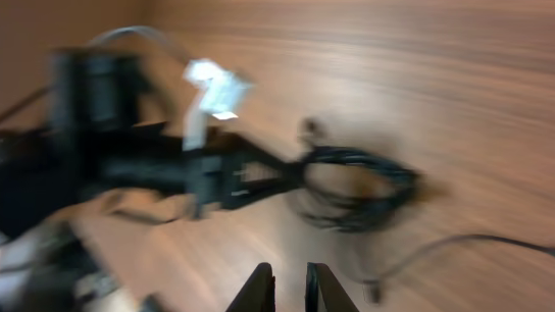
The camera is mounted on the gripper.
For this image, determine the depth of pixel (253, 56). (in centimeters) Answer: approx. 51.7 cm
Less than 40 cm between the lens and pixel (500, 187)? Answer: yes
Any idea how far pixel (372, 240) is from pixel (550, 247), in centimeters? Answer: approx. 15.5 cm
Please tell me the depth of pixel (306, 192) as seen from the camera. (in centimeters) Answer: approx. 42.0 cm
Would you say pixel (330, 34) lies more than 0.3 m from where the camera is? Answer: yes
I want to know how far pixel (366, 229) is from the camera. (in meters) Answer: approx. 0.361 m
